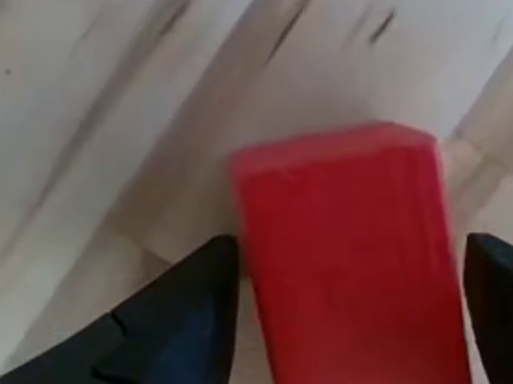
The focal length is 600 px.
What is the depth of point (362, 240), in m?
0.082
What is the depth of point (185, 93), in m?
0.103
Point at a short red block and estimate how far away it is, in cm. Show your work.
Position in the image: (342, 222)
Edges: (262, 329), (459, 300)
Apparent size = √((459 - 262)² + (329 - 300)²) = 199 px
Actual size ≈ 2.8 cm
Distance = focal length · actual size / apparent size = 600 · 2.8 / 199 = 8.4 cm
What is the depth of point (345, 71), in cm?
10.6
